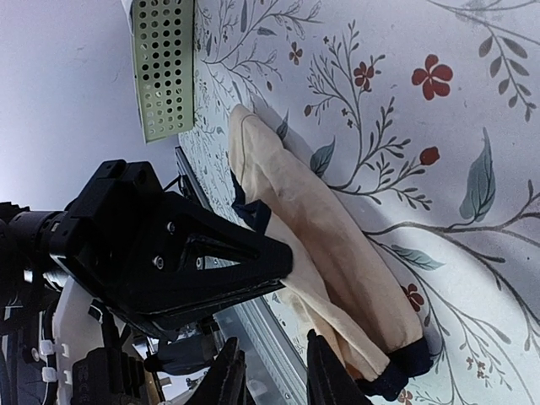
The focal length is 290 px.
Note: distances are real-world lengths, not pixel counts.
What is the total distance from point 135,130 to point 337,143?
0.64 metres

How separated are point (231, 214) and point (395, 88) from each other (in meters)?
0.28

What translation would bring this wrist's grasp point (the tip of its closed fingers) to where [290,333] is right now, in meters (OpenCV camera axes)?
(0.019, 0.086, 0.185)

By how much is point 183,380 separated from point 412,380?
3505 mm

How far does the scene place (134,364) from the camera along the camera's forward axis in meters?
0.11

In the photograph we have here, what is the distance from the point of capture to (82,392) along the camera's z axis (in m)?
0.08

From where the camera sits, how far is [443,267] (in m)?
0.10

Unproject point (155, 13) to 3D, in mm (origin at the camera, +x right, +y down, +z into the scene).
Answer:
(-148, -240, 294)

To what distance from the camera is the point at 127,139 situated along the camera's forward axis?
2.115ft

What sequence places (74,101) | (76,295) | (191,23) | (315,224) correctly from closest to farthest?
(76,295) < (315,224) < (191,23) < (74,101)

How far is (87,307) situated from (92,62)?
60.2 cm

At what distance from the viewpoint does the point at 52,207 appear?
63.6 centimetres

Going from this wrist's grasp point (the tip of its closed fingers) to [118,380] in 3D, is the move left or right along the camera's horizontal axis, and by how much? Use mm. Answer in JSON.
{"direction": "left", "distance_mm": 66}

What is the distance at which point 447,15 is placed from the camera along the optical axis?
0.07 m

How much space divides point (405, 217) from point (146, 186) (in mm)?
126

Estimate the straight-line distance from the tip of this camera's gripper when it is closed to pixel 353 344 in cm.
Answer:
4.1

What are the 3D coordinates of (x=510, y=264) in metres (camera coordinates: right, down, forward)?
(0.081, 0.021, 0.072)

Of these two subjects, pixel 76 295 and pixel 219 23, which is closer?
pixel 76 295

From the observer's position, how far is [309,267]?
13.7 centimetres

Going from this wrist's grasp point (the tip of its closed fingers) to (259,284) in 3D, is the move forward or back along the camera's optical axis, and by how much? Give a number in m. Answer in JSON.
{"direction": "forward", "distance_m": 0.035}

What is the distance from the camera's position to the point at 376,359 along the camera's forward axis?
10.6cm

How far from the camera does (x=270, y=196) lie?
0.20m

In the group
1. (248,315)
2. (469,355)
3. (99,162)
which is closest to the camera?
(469,355)

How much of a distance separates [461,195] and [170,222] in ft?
0.44

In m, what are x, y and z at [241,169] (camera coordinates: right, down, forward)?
(-0.024, -0.025, 0.231)

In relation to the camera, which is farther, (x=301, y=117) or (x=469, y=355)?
(x=301, y=117)

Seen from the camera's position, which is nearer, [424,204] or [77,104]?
[424,204]
